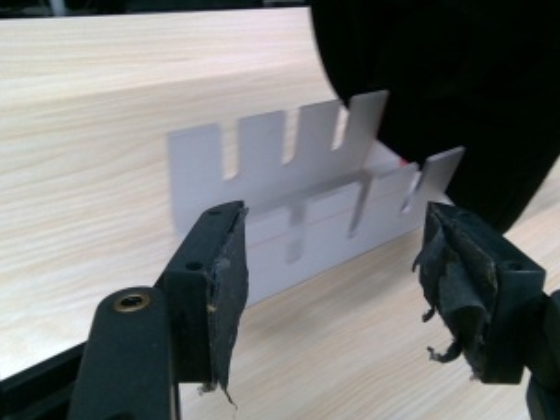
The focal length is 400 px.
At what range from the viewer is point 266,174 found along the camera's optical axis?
0.238 metres

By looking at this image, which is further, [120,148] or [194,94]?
[194,94]

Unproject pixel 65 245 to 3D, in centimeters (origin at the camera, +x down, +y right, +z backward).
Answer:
(1.9, -11.4, -21.9)

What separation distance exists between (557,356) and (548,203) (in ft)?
0.980

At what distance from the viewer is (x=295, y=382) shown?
182 millimetres

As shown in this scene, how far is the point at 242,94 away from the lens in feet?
1.174

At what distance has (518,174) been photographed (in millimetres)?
191

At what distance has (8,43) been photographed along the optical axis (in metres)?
0.363

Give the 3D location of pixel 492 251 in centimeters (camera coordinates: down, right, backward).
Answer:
(0.8, 4.3, -7.8)

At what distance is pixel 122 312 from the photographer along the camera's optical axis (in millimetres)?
69

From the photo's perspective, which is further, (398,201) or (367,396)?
(398,201)

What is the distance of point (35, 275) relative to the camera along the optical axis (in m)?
0.204

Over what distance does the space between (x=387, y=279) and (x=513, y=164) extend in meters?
0.091

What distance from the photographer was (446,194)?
0.774ft

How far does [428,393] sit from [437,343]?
0.029 metres

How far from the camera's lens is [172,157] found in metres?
0.196

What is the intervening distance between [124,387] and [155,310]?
1.7 centimetres

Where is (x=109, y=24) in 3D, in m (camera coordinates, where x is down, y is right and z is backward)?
(-0.190, -0.174, -0.421)

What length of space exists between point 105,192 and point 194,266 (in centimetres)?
19.6

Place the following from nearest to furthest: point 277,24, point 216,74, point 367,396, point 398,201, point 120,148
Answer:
point 367,396
point 398,201
point 120,148
point 216,74
point 277,24

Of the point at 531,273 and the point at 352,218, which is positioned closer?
the point at 531,273

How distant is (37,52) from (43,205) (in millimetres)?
196

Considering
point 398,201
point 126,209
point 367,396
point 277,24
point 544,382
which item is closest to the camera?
point 544,382
